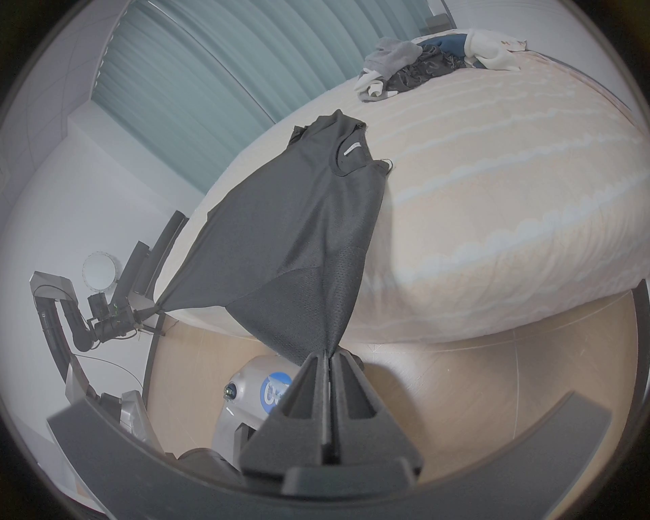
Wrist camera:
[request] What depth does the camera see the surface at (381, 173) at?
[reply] 180 mm
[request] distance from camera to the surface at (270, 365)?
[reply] 363 mm
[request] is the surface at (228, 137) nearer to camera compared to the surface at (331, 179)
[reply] No
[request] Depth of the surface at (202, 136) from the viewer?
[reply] 1511 mm
